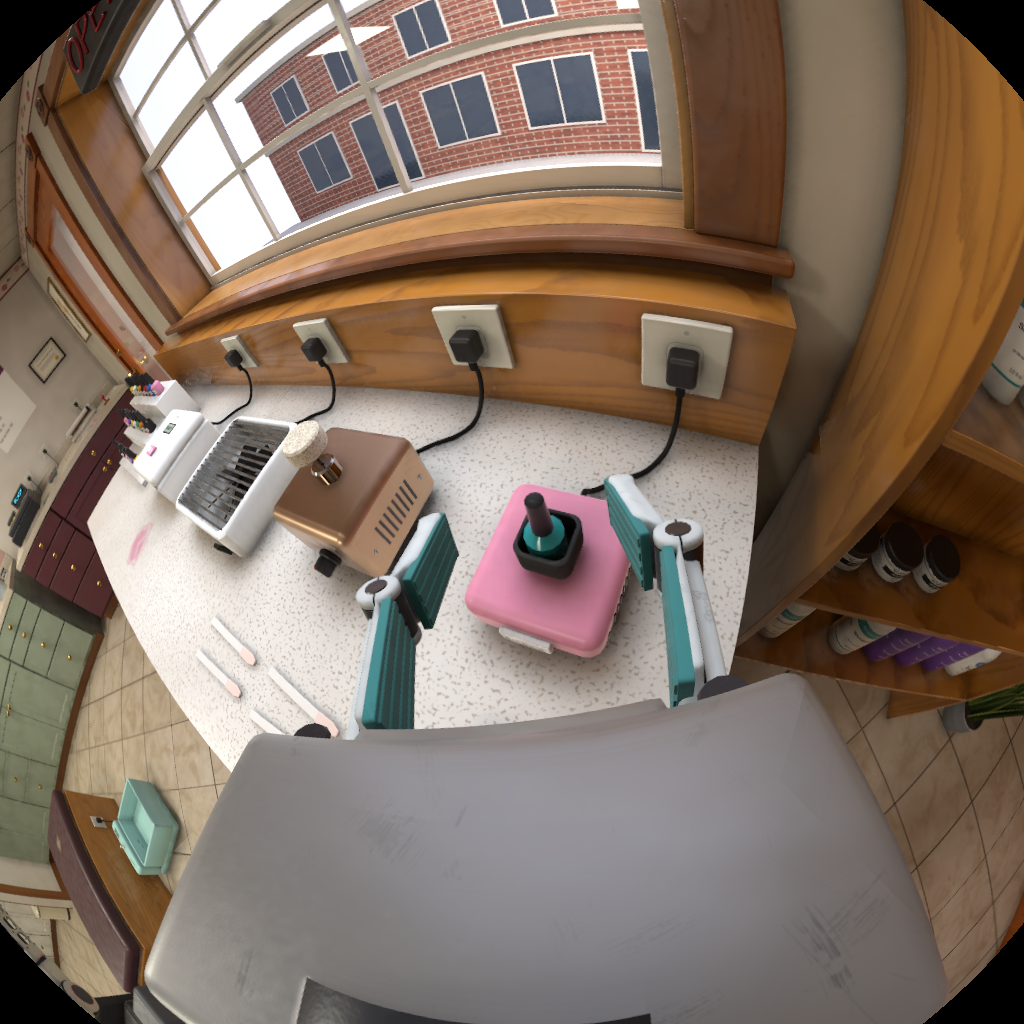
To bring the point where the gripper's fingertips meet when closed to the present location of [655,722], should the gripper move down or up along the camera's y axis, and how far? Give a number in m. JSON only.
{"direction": "down", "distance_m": 0.018}

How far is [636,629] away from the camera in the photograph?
31.7 centimetres

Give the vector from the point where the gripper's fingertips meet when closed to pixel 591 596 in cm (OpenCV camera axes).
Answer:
(5.2, 5.3, 11.4)

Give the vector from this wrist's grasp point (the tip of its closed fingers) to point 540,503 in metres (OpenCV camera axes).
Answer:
(0.010, -0.015, 0.073)

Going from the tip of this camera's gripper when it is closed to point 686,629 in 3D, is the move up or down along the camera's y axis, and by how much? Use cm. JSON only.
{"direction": "down", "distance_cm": 1.7}

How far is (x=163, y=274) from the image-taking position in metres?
0.667

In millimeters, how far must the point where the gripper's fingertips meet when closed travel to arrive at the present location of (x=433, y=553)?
42

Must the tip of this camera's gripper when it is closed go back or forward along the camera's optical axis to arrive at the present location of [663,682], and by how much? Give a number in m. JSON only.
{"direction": "forward", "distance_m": 0.116}

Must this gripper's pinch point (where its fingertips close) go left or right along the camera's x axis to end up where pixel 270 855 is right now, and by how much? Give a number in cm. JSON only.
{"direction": "left", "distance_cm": 4.0}

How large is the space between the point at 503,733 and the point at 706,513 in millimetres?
360

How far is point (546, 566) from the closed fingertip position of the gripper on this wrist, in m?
0.111

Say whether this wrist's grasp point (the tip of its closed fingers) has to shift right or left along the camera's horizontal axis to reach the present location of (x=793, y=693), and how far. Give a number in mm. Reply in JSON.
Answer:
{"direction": "right", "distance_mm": 31}

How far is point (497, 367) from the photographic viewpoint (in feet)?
1.489

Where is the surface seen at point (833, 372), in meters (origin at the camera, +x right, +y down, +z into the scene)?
(0.382, -0.166, 0.341)

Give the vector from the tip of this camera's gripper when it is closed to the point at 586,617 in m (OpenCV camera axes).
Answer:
(0.047, 0.067, 0.107)

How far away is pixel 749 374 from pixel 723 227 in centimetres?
14.7

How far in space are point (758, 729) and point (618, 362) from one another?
39.2 cm

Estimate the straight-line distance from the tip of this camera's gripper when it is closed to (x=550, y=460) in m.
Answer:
0.272

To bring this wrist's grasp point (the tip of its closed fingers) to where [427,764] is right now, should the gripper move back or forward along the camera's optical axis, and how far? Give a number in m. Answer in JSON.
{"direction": "back", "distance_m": 0.126}

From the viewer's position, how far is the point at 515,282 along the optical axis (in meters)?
0.364
